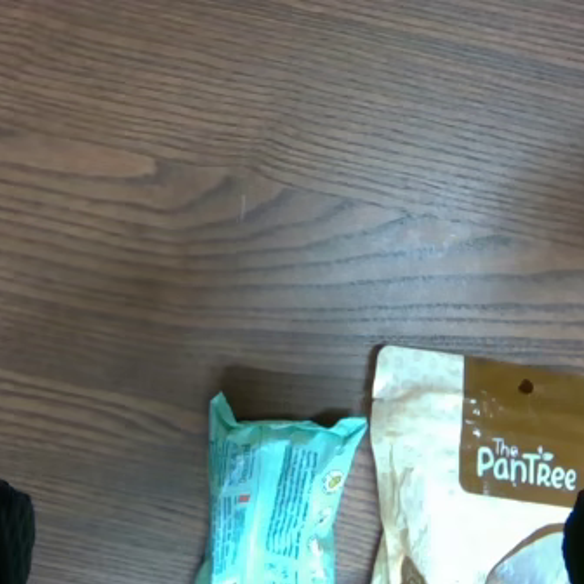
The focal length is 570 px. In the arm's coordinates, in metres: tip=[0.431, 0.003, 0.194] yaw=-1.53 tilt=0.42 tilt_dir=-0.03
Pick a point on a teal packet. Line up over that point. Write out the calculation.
Teal packet: pixel (278, 461)
Going straight down, the gripper lands at: (278, 364)
Error right in the image ≈ 0.000 m
Error up in the image ≈ -0.042 m
Image right, in the arm's axes = (cos(yaw), sin(yaw)) = (cos(-1.53), sin(-1.53)) = (0.041, -0.999)
Image up, in the arm's axes = (-sin(yaw), cos(yaw)) = (0.999, 0.041)
Move = error right × image right + error up × image up = 0.000 × (0.041, -0.999) + (-0.042) × (0.999, 0.041) = (-0.042, -0.002) m
Goal = tip + move = (0.431, 0.003) + (-0.042, -0.002) = (0.389, 0.001) m
Length of the move = √((-0.042)² + (-0.002)²) = 0.042 m
Already lined up (within 0.02 m)? 0.042 ≥ 0.02, so no
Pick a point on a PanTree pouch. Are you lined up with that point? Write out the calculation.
PanTree pouch: pixel (497, 435)
Going straight down, the gripper lands at: (278, 364)
Error right in the image ≈ 0.107 m
Error up in the image ≈ -0.031 m
Image right, in the arm's axes = (cos(yaw), sin(yaw)) = (cos(-1.53), sin(-1.53)) = (0.041, -0.999)
Image up, in the arm's axes = (-sin(yaw), cos(yaw)) = (0.999, 0.041)
Move = error right × image right + error up × image up = 0.107 × (0.041, -0.999) + (-0.031) × (0.999, 0.041) = (-0.027, -0.108) m
Goal = tip + move = (0.431, 0.003) + (-0.027, -0.108) = (0.404, -0.105) m
Length of the move = √((-0.027)² + (-0.108)²) = 0.111 m
Lined up (within 0.02 m)? 0.111 ≥ 0.02, so no
